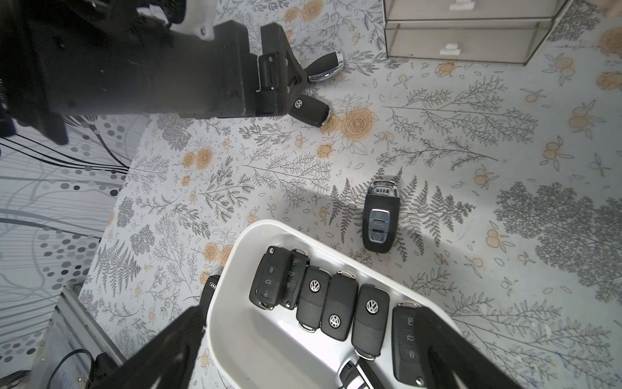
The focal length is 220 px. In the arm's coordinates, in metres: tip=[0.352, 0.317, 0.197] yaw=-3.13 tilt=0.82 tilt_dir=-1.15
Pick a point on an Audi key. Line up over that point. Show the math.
Audi key: pixel (380, 216)
Spot straight below the gripper: (366, 284)
Offset right in the image ≈ 0.020 m
Offset up in the image ≈ 0.070 m
Image right, in the arm's axes = (cos(yaw), sin(yaw)) = (cos(-3.13), sin(-3.13)) = (-1.000, -0.012)
Image up, in the arm's axes = (-sin(yaw), cos(yaw)) = (0.012, -1.000)
Move = offset right × image right + offset up × image up = 0.020 × (-1.000, -0.012) + 0.070 × (0.012, -1.000) = (-0.019, -0.070) m
New position = tip + move = (0.352, 0.317) + (-0.019, -0.070) = (0.333, 0.247) m
Distance to move = √((-0.019)² + (-0.070)²) = 0.073 m
Lined up already (within 0.02 m)? 0.073 ≥ 0.02, so no
